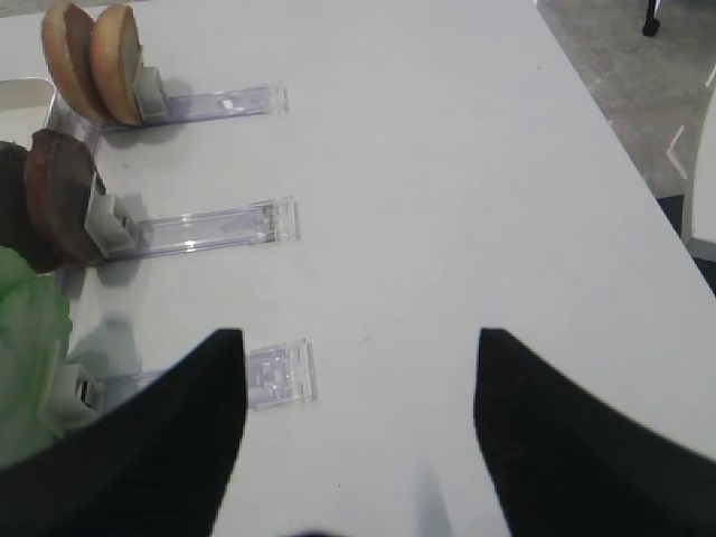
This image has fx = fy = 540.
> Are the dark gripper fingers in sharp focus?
No, they look blurry compared with the table and the items on it.
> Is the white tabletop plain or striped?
Plain
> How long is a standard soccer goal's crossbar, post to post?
About 7.32 metres (24 feet)
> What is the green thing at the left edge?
Toy-like lettuce leaf
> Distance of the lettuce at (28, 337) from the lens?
From the lens, the lettuce at (28, 337) is about 28.0 cm away.
